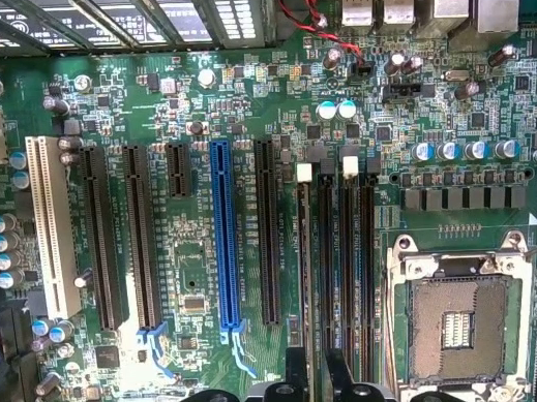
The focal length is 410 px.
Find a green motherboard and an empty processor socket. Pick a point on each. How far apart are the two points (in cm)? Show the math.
Green motherboard: pixel (192, 275), depth ~ 20.7 cm
Empty processor socket: pixel (460, 319), depth ~ 21.0 cm
Offset in the image plane ~ 14.0 cm
Depth offset = 21.0 - 20.7 = 0.3 cm
Total distance = sqrt(offset in the image plane**2 + depth offset**2) = sqrt(14.0**2 + 0.3**2) = 14.0 cm
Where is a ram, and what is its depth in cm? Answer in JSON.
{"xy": [306, 296], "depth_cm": 20.6}
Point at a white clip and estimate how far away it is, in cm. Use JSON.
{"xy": [304, 173], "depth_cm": 18.1}
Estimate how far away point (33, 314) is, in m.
0.20
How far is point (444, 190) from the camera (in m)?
0.20
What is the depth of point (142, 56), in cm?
19.0
